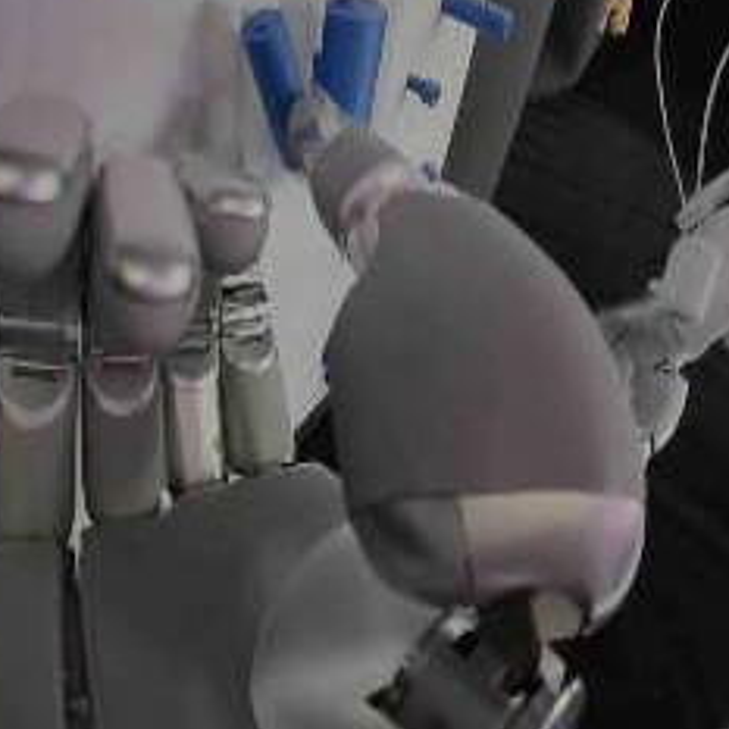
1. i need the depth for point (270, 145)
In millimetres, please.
159
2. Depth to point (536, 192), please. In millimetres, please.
1646
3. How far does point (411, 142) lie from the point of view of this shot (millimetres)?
278
